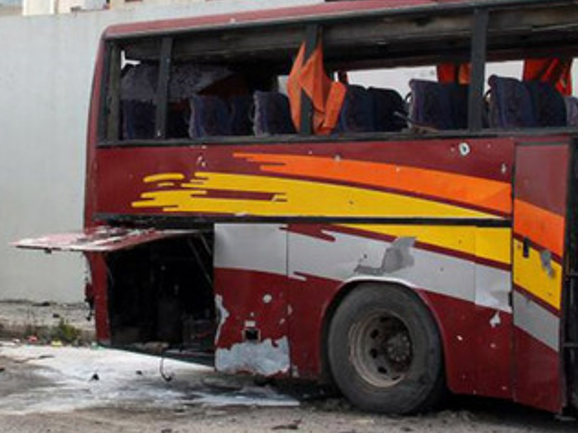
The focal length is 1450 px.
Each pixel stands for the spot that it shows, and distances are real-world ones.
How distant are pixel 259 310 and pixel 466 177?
2091mm

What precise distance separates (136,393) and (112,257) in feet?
3.83

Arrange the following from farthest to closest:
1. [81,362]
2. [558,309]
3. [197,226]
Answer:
[81,362]
[197,226]
[558,309]

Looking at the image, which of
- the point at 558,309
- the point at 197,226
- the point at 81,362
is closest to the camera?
the point at 558,309

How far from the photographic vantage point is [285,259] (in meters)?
11.5

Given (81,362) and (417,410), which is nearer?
(417,410)

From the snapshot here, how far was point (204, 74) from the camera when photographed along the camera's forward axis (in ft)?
41.2

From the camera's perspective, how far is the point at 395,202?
10912 mm

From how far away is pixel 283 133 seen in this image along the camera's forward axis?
11.6 m

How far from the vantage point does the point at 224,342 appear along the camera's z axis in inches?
469

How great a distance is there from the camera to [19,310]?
1855cm

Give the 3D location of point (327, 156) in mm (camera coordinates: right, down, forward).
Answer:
(288, -457, 11250)

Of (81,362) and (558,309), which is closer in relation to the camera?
(558,309)

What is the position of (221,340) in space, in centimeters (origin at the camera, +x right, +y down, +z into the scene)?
(-55, 101, 1192)

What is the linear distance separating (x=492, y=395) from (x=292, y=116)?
2640 mm

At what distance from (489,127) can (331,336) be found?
2.03m

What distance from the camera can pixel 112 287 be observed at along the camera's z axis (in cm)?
1240

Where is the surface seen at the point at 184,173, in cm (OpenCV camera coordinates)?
(-86, -35, 1205)

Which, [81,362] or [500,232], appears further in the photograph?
[81,362]

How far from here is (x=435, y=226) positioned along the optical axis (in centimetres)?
1073

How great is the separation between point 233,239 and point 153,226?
0.88m

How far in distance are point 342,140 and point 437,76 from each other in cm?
132

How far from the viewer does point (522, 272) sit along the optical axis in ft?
34.0
